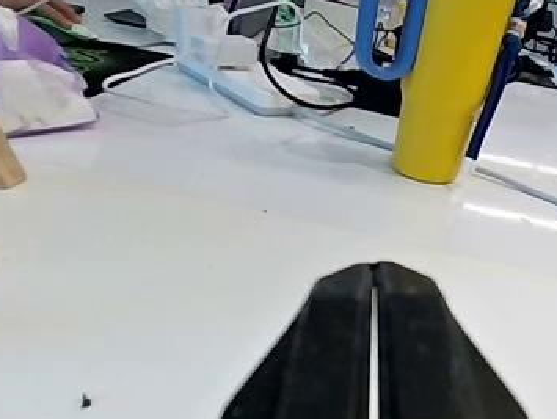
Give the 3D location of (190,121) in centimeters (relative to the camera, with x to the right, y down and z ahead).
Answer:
(-8.9, -9.0, 53.3)

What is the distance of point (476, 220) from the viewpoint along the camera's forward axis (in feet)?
1.25

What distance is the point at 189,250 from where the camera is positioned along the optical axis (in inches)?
11.81

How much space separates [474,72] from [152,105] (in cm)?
34.1

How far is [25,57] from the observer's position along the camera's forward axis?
1.450 feet

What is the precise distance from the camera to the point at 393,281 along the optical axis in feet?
0.27

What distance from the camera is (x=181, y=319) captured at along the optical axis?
0.792 ft

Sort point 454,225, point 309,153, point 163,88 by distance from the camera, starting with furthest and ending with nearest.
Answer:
point 163,88 → point 309,153 → point 454,225

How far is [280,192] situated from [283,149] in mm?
104

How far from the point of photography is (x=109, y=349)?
0.22 m

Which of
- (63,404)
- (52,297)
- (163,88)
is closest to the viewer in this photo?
(63,404)

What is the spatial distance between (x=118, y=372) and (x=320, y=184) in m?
0.25

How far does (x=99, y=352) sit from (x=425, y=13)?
356 mm

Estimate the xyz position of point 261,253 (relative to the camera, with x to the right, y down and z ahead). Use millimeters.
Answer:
(-10, 28, 303)

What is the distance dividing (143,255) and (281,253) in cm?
8.0

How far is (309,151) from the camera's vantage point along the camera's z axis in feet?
1.61

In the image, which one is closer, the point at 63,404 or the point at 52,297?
the point at 63,404

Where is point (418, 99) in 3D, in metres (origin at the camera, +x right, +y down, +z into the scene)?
(0.125, -0.099, 0.425)

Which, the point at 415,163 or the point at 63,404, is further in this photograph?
the point at 415,163

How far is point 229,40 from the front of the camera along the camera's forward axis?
646 millimetres

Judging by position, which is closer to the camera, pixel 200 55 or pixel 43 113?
pixel 43 113

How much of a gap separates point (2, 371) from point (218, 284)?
10.2cm

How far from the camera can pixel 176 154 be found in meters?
0.44
